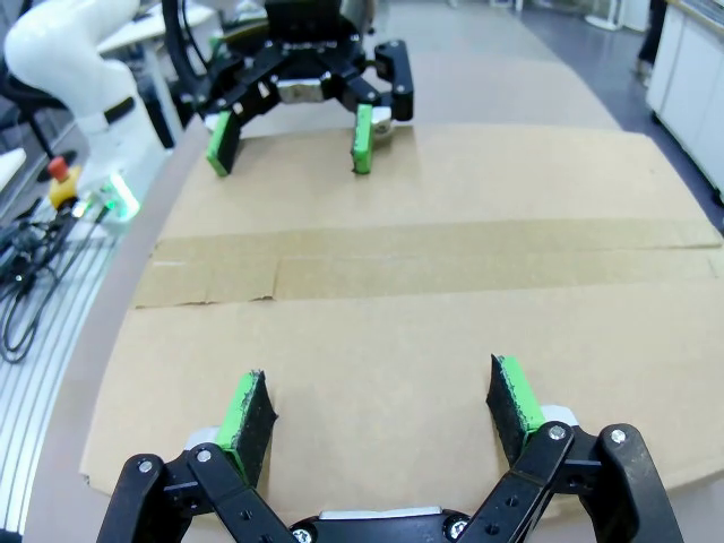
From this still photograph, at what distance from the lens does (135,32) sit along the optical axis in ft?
4.148

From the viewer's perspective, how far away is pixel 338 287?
0.185 meters

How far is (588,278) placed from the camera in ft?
0.575

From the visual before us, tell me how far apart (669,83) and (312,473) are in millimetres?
2418

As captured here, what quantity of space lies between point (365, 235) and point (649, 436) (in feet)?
0.536

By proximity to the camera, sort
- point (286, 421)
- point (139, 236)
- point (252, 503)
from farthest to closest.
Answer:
point (139, 236) > point (286, 421) > point (252, 503)

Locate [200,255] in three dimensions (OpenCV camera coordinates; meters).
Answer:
(-0.083, -0.012, 0.199)

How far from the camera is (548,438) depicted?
0.300 feet

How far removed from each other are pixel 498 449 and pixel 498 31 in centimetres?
344.7

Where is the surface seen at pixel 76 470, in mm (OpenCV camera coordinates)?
(-218, 145, 235)

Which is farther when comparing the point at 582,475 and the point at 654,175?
the point at 654,175

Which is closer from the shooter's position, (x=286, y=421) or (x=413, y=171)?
(x=286, y=421)

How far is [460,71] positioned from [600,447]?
625mm

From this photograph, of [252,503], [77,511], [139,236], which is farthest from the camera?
[139,236]

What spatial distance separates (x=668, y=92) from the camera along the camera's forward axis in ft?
5.208

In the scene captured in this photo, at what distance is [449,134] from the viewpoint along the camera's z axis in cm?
26.7

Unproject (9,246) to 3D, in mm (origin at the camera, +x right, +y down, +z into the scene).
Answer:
(-621, -59, 530)

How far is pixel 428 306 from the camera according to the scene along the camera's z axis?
171mm

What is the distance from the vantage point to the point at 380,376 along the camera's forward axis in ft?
0.501

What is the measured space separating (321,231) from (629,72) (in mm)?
3109

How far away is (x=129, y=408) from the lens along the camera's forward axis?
0.147 metres

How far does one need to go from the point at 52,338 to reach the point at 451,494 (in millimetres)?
579

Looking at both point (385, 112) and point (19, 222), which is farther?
point (19, 222)
